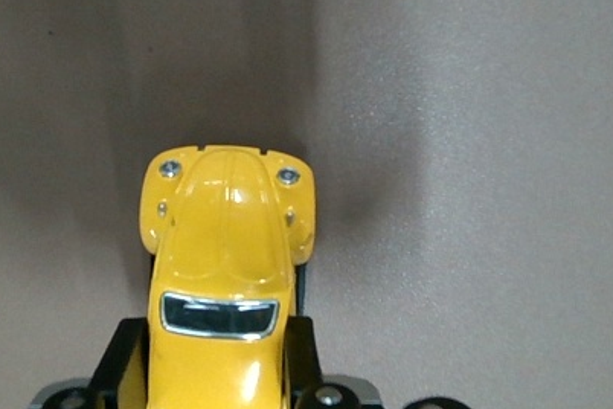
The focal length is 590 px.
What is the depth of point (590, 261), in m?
0.171
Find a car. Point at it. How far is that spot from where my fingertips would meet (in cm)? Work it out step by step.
Where the fingertips would meet: at (216, 345), depth ≈ 16.4 cm
Car: at (217, 333), depth ≈ 13.3 cm
Ahead = object depth - fingertip depth = 13.3 - 16.4 = -3.1 cm
Right of the fingertips ≈ 0.2 cm
Down from the fingertips ≈ -1.4 cm
Straight-line distance = √(ahead² + right² + down²) = √((-3.1)² + 0.2² + (-1.4)²) = 3.4 cm
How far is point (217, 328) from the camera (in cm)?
13.3
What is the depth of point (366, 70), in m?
0.164
